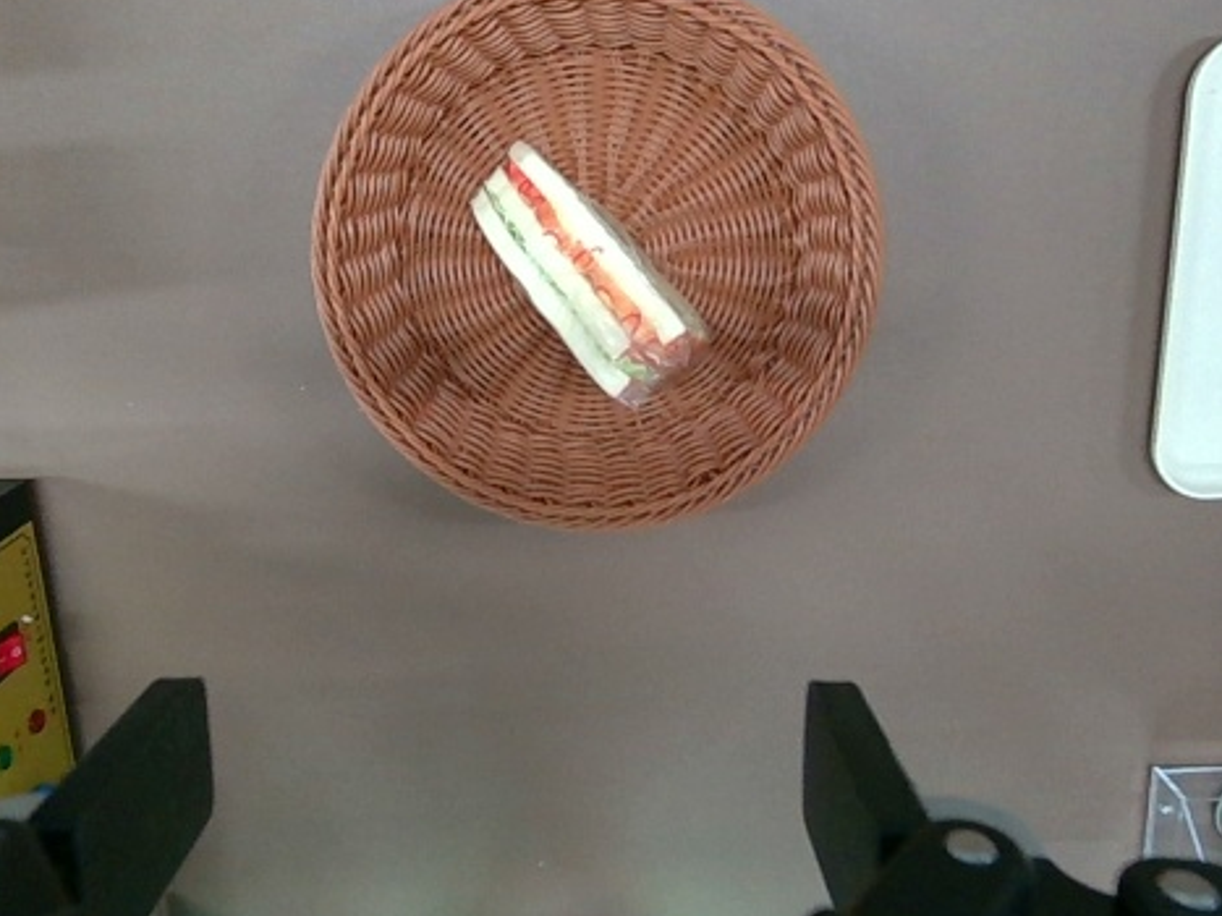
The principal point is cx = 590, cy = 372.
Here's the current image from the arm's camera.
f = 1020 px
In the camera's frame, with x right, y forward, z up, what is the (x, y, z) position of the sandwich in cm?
(-0.3, 48.1, 4.4)
